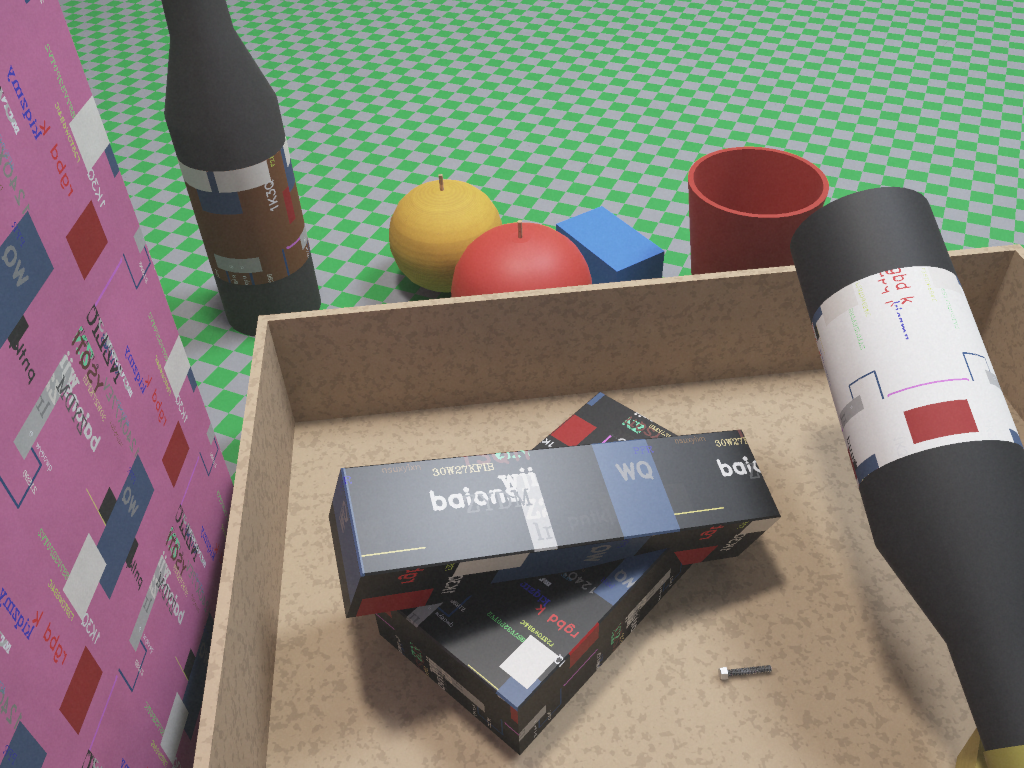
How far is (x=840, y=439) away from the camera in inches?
18.96

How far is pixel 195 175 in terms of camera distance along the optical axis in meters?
0.492

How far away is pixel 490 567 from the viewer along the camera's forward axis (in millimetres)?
352

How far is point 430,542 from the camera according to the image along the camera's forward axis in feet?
1.115

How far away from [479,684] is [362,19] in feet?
2.564

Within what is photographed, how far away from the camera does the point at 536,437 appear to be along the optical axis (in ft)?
1.606

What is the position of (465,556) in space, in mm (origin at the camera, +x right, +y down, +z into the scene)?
(-17, 65, 340)

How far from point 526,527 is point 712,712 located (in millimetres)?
111

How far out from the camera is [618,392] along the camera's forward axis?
0.513m

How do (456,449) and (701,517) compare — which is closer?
(701,517)

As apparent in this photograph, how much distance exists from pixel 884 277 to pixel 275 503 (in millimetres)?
286

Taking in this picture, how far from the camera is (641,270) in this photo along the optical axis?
565mm

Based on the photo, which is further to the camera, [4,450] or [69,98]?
[69,98]

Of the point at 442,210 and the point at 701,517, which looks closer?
the point at 701,517

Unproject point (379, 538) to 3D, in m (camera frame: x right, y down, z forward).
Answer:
(-0.049, 0.057, 0.335)

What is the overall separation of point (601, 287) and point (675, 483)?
12.4 cm

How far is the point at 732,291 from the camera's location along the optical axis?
476 mm
